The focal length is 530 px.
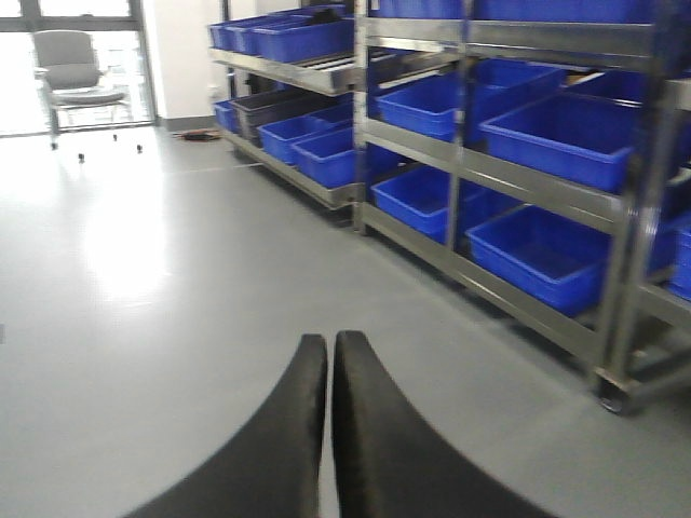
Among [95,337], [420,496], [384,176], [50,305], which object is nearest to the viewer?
[420,496]

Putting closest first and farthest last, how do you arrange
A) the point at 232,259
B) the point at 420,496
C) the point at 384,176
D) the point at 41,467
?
the point at 420,496, the point at 41,467, the point at 232,259, the point at 384,176

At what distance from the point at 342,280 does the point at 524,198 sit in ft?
2.71

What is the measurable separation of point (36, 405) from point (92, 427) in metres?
0.21

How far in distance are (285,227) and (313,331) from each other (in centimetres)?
97.2

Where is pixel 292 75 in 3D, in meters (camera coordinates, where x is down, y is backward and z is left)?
(-0.814, -2.717, 0.210)

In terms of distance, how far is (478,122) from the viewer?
1.83 m

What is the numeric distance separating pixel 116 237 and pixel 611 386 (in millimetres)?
2177

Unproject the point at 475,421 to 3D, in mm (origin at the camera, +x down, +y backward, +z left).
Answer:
(499, -1437, -380)

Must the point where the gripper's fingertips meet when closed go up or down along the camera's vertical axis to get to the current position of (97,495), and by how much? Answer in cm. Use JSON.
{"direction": "down", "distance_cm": 57.0}

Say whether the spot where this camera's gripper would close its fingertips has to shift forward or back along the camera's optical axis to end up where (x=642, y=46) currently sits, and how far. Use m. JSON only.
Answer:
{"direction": "forward", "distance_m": 1.092}

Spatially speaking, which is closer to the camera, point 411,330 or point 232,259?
point 411,330

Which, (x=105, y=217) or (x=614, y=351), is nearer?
(x=614, y=351)

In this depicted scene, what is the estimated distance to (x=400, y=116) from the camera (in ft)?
7.04

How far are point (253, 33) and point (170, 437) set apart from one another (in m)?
2.37

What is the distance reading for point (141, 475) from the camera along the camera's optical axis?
129.4 centimetres

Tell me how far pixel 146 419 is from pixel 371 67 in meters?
1.66

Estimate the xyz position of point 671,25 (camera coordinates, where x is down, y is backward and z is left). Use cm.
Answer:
(-45.2, -115.4, -72.5)

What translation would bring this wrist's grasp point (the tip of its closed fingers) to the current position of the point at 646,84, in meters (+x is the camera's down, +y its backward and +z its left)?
(-0.361, -1.063, -0.686)

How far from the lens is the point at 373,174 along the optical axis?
2.55 m

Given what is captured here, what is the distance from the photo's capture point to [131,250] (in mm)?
2469

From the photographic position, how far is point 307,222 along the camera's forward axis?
276.5 cm

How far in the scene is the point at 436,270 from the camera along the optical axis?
2258 millimetres

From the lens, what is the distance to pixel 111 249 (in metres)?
2.48

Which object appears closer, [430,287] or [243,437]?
[243,437]

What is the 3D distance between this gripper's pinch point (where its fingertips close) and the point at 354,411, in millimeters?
36

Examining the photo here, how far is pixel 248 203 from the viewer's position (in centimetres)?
305.8
